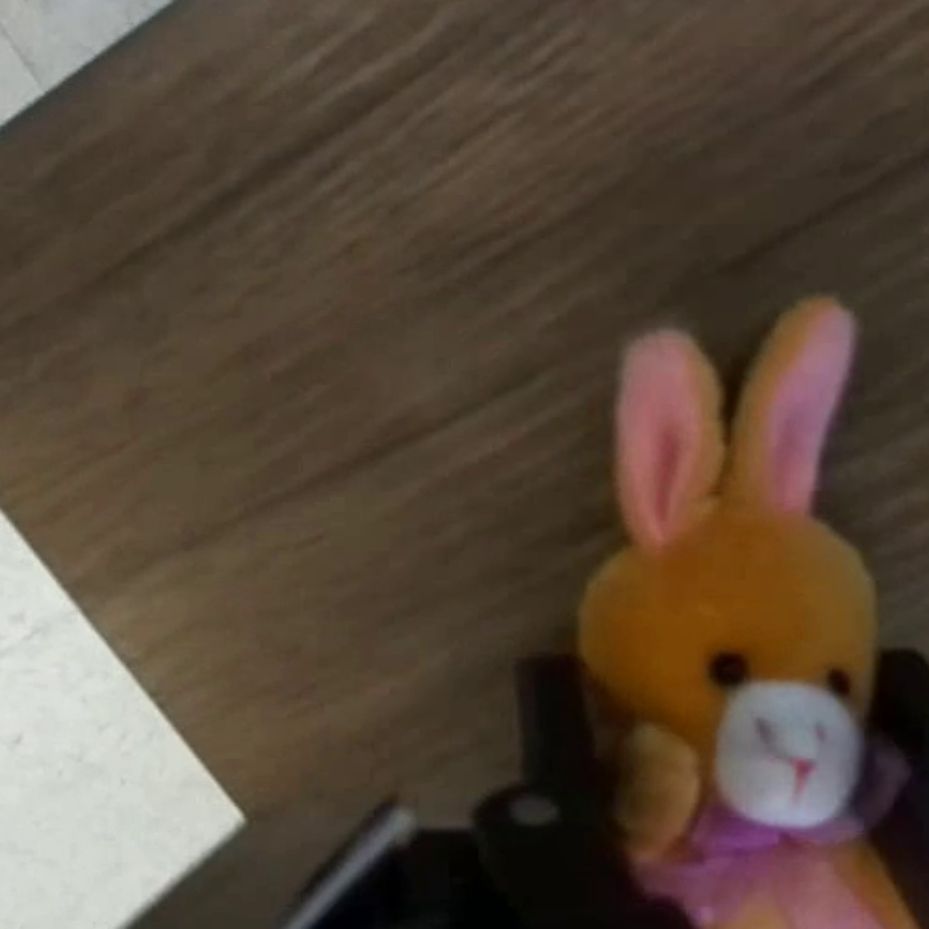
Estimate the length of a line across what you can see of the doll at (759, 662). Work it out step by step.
True size ≈ 3.3 cm
Endpoints: (595, 685), (876, 646)
Size in the image = √((876 − 595)² + (685 − 646)²) = 284 px
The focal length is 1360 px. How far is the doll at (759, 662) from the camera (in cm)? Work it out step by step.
Depth = focal length × true size ÷ size in the image = 1360 × 3.3 ÷ 284 = 15.8 cm
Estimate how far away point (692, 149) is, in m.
0.163
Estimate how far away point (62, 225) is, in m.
0.173
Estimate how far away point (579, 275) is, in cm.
17.0
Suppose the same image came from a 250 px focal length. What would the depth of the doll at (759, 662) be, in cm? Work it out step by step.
Depth = focal length × true size ÷ size in the image = 250 × 3.3 ÷ 284 = 2.9 cm
